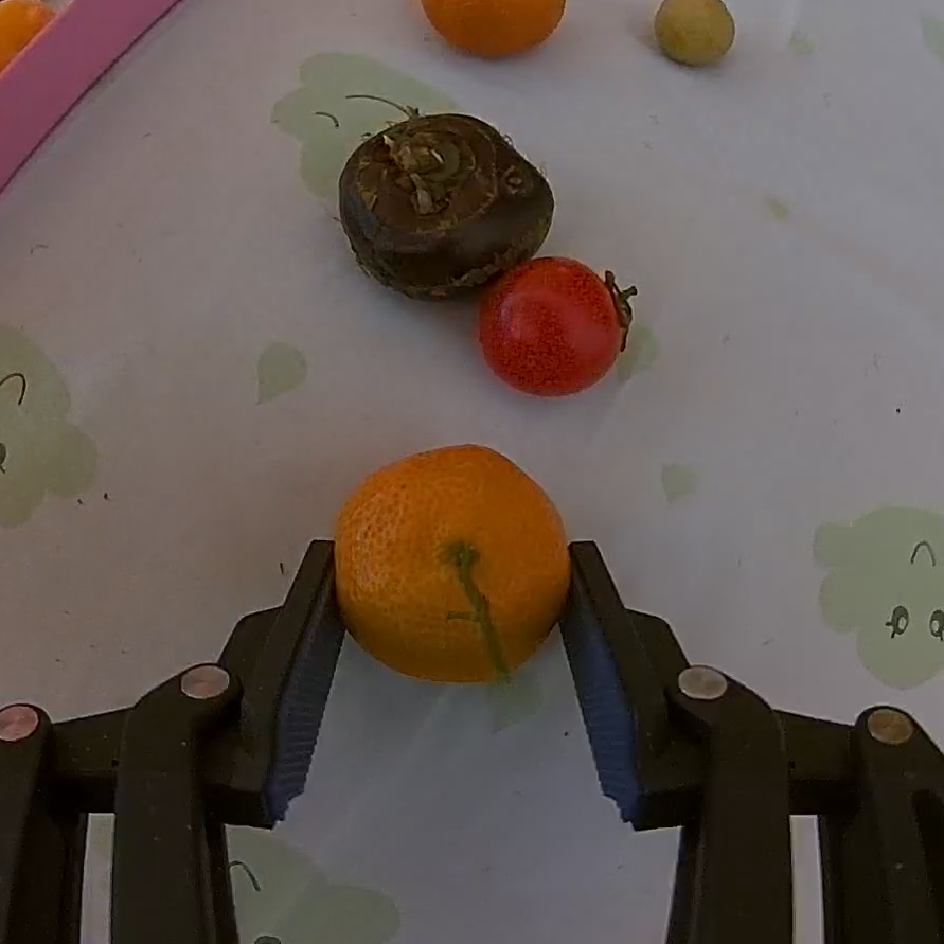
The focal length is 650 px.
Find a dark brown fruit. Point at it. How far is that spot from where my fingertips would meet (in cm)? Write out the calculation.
Where the fingertips would meet: at (459, 563), depth ≈ 12.9 cm
Dark brown fruit: at (444, 207), depth ≈ 12.6 cm
Ahead = object depth − fingertip depth = 12.6 − 12.9 = -0.3 cm
Right of the fingertips ≈ -0.3 cm
Down from the fingertips ≈ -7.2 cm
Straight-line distance = √(ahead² + right² + down²) = √((-0.3)² + (-0.3)² + (-7.2)²) = 7.2 cm
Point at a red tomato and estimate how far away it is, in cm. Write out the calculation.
Pixel: (550, 326)
Edges: (482, 303), (621, 349)
Span in the image = √((621 − 482)² + (349 − 303)²) = 146 px
Actual span ≈ 2.9 cm
Distance from the camera = focal length × actual span ÷ span in the image = 650 × 2.9 ÷ 146 = 12.9 cm
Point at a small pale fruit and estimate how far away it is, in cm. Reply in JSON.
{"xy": [691, 24], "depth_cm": 15.6}
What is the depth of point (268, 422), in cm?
13.4
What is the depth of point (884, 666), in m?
0.119
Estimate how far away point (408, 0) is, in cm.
17.4
